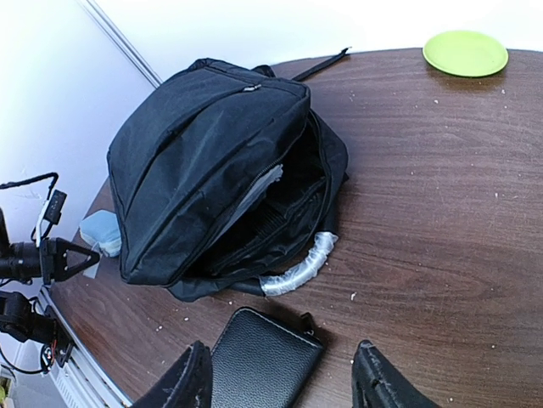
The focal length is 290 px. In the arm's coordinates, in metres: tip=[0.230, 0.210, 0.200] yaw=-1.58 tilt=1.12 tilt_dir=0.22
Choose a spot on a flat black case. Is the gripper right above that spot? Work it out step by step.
Flat black case: at (263, 361)
Going straight down, the gripper lands at: (366, 371)
Gap right in the picture ~ -0.092 m
Gap up in the picture ~ 0.017 m
Picture right, in the arm's axes = (cos(yaw), sin(yaw)) = (cos(-1.58), sin(-1.58)) = (-0.009, -1.000)
Picture up, in the arm's axes = (-sin(yaw), cos(yaw)) = (1.000, -0.009)
Move = gap right * picture right + gap up * picture up = -0.092 * (-0.009, -1.000) + 0.017 * (1.000, -0.009) = (0.018, 0.092) m
Goal = tip + move = (0.230, 0.210) + (0.018, 0.092) = (0.248, 0.302) m
Distance to move = sqrt(0.018**2 + 0.092**2) = 0.094 m
Lined up (within 0.02 m)? 0.094 >= 0.02, so no
